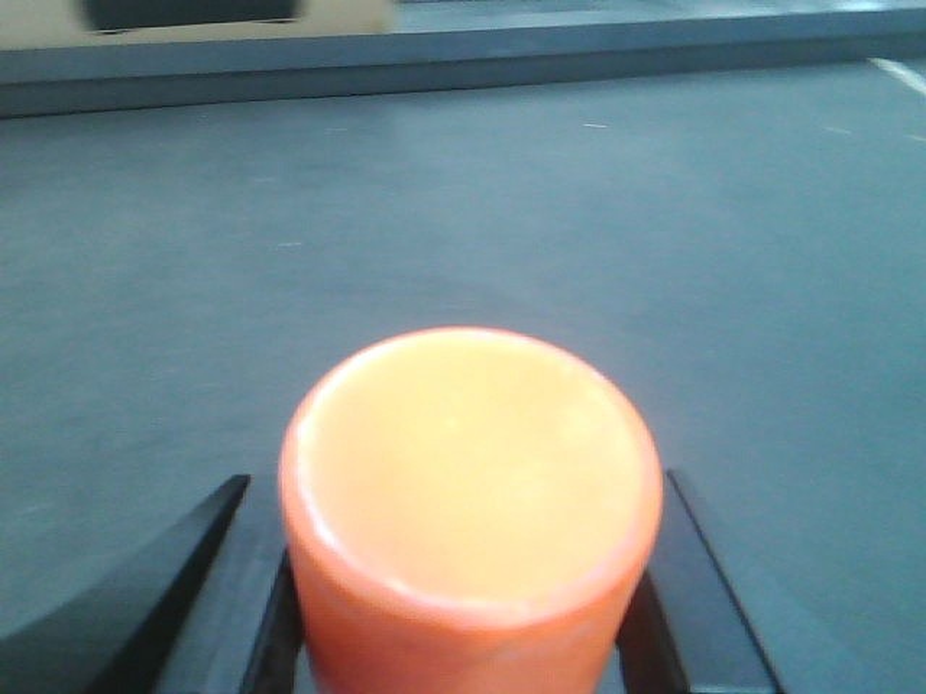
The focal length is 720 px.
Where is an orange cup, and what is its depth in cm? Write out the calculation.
Position in the image: (470, 490)
Edge pixels: (282, 510), (661, 510)
Span in the image = 661 − 282 = 379 px
Physical span ≈ 4.5 cm
Depth = focal length × physical span ÷ span in the image = 720 × 4.5 ÷ 379 = 8.5 cm
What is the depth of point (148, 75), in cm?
80.0
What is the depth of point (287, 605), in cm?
9.3
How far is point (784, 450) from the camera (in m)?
0.526
